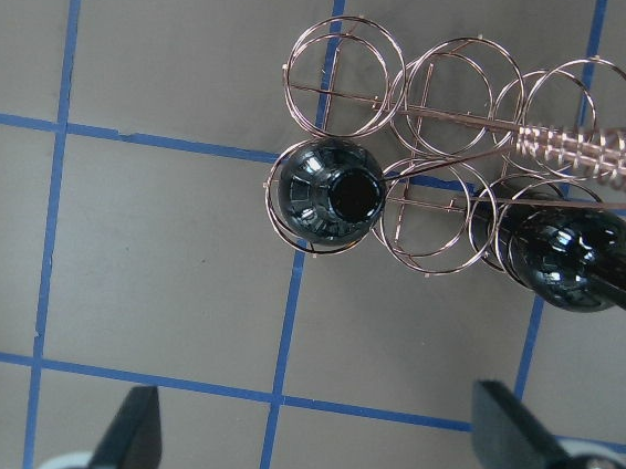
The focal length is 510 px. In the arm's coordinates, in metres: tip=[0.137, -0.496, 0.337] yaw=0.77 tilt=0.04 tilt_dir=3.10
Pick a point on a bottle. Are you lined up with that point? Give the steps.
Bottle: pixel (332, 185)
Where the gripper would land: (298, 243)
Gap right in the picture ≈ 0.013 m
Gap up in the picture ≈ 0.062 m
Picture right, in the arm's axes = (cos(yaw), sin(yaw)) = (cos(0.77), sin(0.77)) = (0.718, 0.696)
Picture up, in the arm's axes = (-sin(yaw), cos(yaw)) = (-0.696, 0.718)
Move = gap right × picture right + gap up × picture up = 0.013 × (0.718, 0.696) + 0.062 × (-0.696, 0.718) = (-0.034, 0.054) m
Target = tip + move = (0.137, -0.496) + (-0.034, 0.054) = (0.103, -0.442) m
Distance to move = √((-0.034)² + 0.054²) = 0.064 m
Lined up (within 0.02 m)? 0.064 ≥ 0.02, so no
